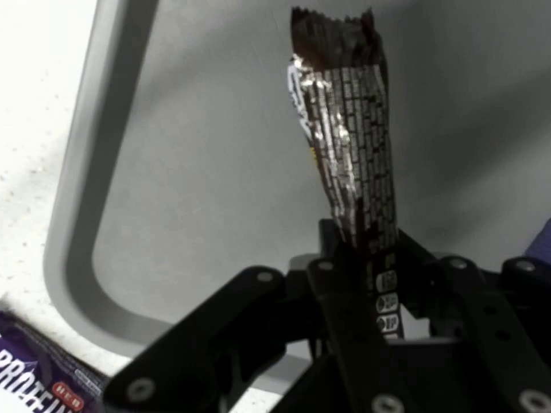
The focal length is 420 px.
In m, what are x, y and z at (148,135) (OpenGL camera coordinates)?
(-0.063, 0.036, -0.211)

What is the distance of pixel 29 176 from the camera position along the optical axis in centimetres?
21.9

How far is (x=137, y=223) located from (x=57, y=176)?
47 millimetres

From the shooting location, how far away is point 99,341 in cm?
24.4

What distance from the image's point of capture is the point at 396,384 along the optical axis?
0.238 ft

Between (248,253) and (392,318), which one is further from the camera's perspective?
(248,253)

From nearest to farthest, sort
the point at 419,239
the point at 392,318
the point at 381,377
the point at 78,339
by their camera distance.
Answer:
the point at 381,377
the point at 392,318
the point at 419,239
the point at 78,339

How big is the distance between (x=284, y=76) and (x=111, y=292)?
159mm

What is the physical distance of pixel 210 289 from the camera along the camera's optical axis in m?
0.251

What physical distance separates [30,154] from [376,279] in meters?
0.182

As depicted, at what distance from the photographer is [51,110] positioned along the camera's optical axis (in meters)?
0.206

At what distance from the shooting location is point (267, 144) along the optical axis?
0.707 ft

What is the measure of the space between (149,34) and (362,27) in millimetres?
110

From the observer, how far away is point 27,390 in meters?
0.244

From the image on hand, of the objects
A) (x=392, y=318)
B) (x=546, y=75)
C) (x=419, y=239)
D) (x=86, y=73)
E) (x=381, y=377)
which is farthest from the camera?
(x=419, y=239)

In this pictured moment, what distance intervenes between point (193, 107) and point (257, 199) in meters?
0.059

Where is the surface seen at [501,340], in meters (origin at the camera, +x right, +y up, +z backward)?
(0.047, -0.028, -0.087)

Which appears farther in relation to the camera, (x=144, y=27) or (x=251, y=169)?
(x=251, y=169)

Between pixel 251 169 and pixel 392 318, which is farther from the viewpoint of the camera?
pixel 251 169

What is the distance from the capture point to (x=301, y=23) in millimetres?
123

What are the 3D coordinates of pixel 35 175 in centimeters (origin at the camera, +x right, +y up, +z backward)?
(-12.4, 1.6, -21.9)

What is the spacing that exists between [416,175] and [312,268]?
0.126 m

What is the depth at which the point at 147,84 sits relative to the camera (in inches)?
7.88
